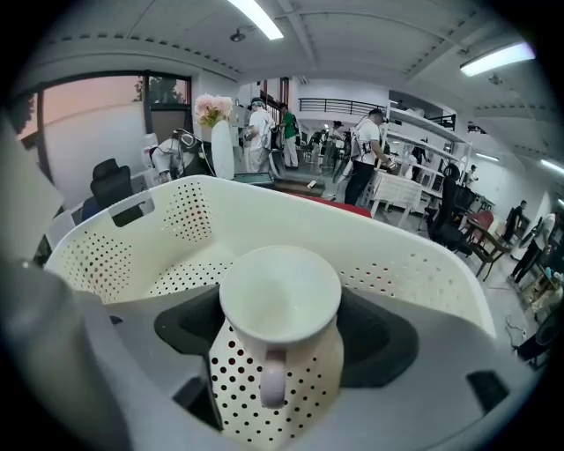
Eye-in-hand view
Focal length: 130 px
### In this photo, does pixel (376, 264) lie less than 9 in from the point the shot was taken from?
Yes.

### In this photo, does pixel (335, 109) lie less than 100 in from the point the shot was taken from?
No.

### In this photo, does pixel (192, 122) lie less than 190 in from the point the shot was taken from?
Yes.

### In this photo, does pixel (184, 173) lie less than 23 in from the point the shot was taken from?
No.

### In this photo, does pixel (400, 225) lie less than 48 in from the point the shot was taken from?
No.

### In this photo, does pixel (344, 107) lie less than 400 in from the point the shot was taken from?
Yes.

